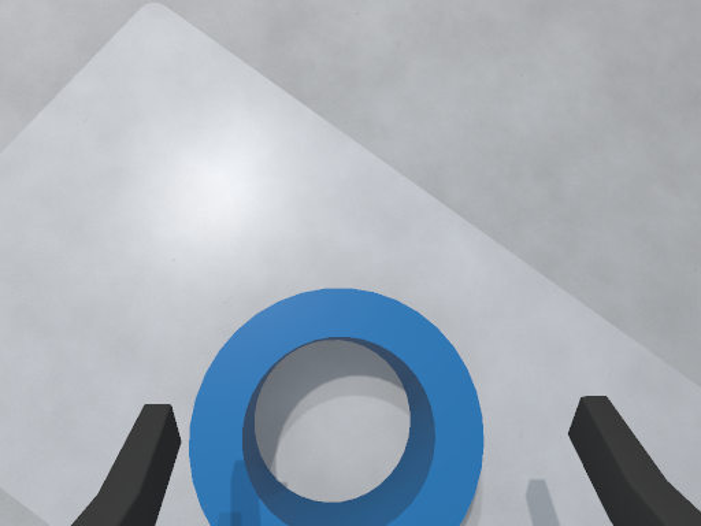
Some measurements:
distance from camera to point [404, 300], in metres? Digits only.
0.255
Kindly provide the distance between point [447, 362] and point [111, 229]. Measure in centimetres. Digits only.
17.5
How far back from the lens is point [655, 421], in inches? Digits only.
10.1
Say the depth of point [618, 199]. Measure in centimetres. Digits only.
27.8
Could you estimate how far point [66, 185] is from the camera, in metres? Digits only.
0.250
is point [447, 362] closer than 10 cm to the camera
nope
